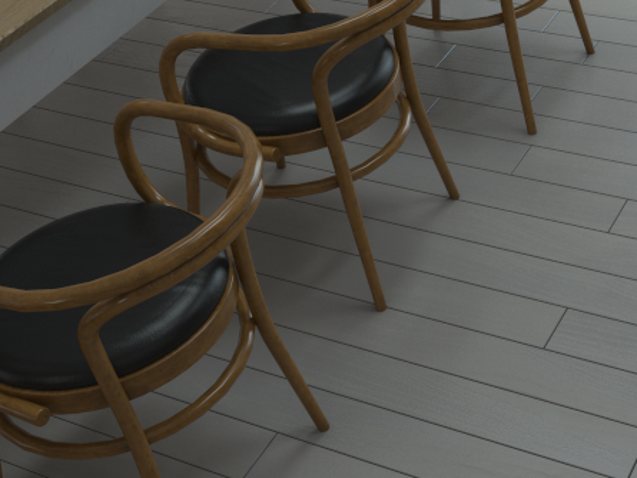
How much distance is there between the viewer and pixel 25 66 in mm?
2514

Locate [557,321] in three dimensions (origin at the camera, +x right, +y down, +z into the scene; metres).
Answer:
(0.51, 0.18, 2.69)

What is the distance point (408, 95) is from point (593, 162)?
0.54m

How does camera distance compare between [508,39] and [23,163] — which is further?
[23,163]

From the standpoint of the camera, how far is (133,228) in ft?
7.84

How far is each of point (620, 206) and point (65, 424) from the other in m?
1.32

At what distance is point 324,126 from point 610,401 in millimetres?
791

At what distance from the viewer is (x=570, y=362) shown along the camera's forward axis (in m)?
2.59

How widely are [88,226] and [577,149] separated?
4.29ft

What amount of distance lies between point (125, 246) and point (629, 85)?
1.58 m

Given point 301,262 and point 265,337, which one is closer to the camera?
point 265,337

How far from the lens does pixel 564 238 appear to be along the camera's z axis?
2892 millimetres

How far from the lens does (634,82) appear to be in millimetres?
3327

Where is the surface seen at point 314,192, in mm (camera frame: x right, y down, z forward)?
(-8, -98, 2691)

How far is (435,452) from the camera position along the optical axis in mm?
2485

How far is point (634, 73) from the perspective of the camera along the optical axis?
3.36 metres

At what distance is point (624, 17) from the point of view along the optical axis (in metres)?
3.59

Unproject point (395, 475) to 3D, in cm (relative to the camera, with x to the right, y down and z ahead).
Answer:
(15, 45, 246)

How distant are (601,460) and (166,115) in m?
1.03

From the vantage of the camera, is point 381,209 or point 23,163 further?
point 23,163

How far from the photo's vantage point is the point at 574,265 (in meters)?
2.82

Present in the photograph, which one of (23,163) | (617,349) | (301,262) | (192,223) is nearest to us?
(192,223)

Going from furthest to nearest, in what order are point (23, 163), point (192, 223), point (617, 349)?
point (23, 163), point (617, 349), point (192, 223)
